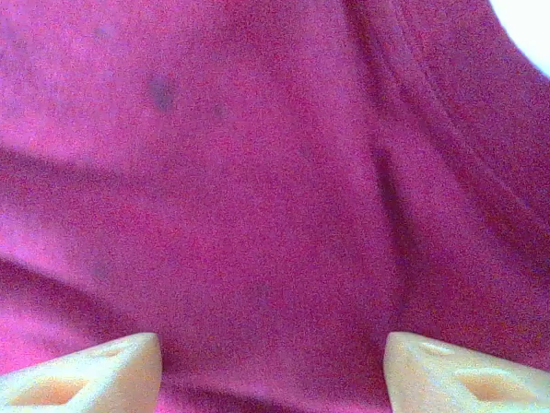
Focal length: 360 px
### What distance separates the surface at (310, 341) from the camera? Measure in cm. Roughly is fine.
approximately 10 cm

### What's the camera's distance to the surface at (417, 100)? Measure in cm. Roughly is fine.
approximately 9 cm

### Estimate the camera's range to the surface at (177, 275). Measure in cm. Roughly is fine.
approximately 10 cm

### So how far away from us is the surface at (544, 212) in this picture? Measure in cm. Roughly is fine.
approximately 9 cm

